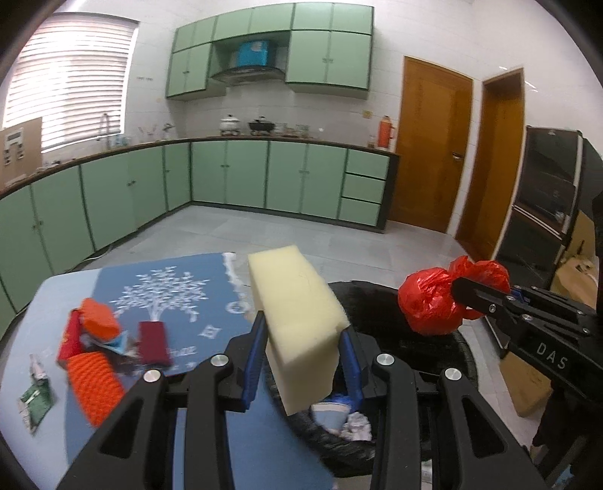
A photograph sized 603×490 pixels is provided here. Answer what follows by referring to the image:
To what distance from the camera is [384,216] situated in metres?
2.001

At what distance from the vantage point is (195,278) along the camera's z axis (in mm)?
430

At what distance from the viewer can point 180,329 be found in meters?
0.313

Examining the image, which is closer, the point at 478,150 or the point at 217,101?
the point at 478,150

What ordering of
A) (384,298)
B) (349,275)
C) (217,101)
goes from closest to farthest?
(384,298) < (349,275) < (217,101)

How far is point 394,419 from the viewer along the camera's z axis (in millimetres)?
47

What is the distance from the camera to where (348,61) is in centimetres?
148.0

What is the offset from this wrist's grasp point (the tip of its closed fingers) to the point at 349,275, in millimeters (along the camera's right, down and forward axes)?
(303, 83, 1291)

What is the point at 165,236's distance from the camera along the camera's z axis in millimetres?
1659

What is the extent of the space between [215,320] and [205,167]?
2257 mm

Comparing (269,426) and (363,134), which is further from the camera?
(363,134)

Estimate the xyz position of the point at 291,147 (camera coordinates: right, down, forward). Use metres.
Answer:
(-0.089, -0.968, 1.894)

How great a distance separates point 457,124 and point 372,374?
2872 mm

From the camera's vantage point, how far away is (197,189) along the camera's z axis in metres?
2.284

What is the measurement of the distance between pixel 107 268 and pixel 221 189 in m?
1.995

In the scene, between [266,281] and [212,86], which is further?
[212,86]

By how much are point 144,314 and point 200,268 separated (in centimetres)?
17.2

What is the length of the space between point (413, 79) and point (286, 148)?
1.643 metres

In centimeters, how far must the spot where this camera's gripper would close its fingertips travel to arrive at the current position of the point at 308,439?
16.2

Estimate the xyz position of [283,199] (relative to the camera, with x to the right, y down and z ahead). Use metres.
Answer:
(-0.166, -0.539, 2.141)

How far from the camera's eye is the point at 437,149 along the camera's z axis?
2.016m

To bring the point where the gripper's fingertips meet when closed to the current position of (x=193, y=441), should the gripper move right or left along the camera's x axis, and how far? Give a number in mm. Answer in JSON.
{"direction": "left", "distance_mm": 27}

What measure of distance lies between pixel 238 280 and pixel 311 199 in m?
1.743

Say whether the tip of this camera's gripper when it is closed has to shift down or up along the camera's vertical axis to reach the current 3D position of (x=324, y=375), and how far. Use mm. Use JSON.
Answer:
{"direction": "down", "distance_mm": 31}

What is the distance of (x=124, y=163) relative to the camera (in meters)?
1.297

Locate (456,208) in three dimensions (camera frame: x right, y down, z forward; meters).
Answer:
(1.834, -0.564, 2.235)

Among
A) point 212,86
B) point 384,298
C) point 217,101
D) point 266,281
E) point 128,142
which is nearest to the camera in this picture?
point 266,281
